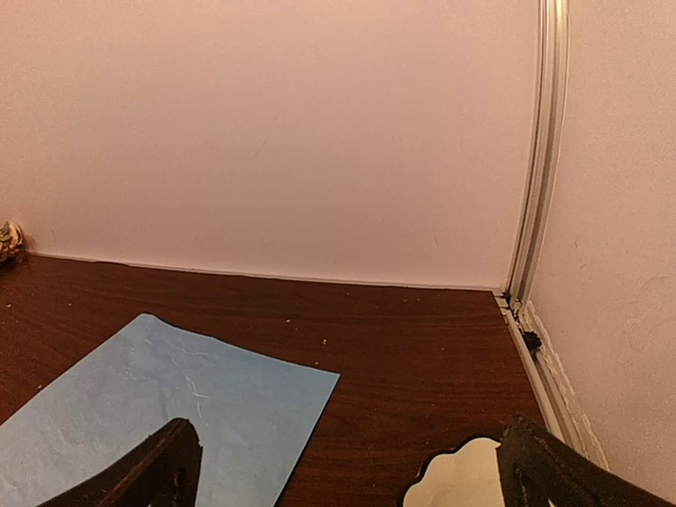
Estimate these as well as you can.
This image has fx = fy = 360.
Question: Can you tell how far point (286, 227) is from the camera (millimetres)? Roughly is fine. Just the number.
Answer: 516

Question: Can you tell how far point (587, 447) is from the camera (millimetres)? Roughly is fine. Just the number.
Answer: 256

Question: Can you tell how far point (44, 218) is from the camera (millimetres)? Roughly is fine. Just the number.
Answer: 567

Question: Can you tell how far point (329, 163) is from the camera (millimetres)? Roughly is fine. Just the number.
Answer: 475

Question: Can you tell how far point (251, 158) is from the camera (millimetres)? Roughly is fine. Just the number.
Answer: 482

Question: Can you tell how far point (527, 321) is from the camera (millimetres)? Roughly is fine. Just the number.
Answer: 448

